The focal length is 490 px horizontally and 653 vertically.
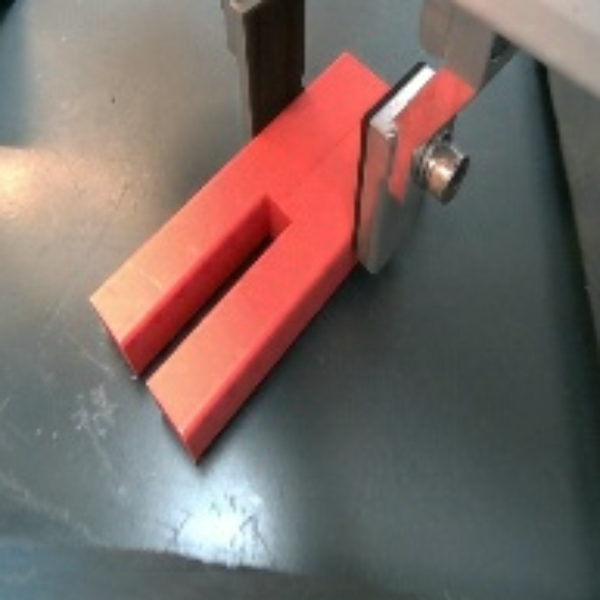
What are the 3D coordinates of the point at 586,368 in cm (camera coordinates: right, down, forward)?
(8.2, 1.5, 13.9)

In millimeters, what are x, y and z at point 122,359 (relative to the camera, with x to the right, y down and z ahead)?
(-50, 12, 136)

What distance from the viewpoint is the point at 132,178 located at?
0.519 ft

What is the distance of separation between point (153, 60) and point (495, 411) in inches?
5.80

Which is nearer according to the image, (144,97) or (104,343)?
(104,343)

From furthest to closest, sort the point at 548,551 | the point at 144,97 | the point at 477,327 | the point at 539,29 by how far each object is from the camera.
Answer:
1. the point at 144,97
2. the point at 477,327
3. the point at 548,551
4. the point at 539,29

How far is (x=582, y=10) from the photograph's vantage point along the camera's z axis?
5.9cm

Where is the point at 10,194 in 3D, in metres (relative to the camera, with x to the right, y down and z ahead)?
(-0.093, -0.026, 0.155)

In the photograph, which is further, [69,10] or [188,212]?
[69,10]

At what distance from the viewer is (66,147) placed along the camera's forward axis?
0.532 ft

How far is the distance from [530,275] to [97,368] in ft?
0.427

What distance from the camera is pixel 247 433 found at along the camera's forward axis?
13.0cm

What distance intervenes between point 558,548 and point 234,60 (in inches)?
6.11

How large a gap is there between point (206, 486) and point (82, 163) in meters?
0.092

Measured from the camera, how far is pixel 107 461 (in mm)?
127

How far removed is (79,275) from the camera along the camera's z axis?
0.145 metres

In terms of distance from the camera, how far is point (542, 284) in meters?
0.149

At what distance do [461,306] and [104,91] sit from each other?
13.4cm

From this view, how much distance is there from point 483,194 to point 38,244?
0.468 feet

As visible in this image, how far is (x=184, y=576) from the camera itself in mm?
106

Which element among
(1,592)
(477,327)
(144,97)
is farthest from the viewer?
(144,97)

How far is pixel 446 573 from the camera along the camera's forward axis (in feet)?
0.392

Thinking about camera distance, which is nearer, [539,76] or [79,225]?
[79,225]
